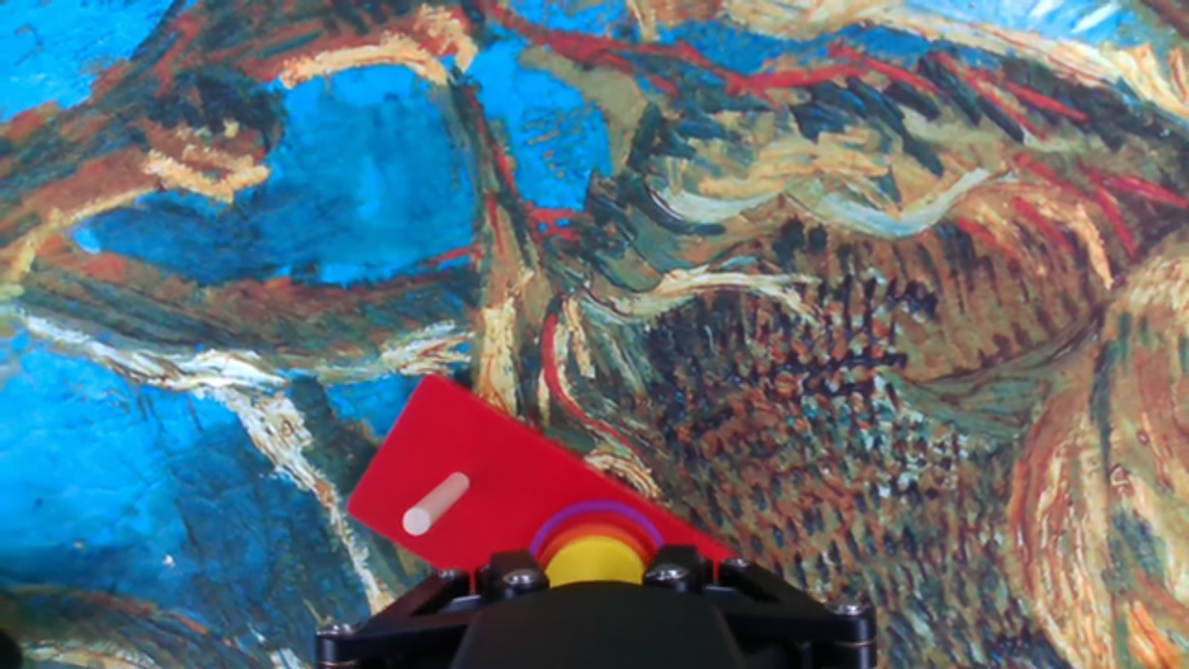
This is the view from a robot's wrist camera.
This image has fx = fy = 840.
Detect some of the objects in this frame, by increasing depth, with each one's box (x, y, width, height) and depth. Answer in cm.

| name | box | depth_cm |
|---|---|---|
| white peg | [403, 472, 67, 65] | 27.3 |
| red rectangular board | [347, 377, 383, 192] | 30.4 |

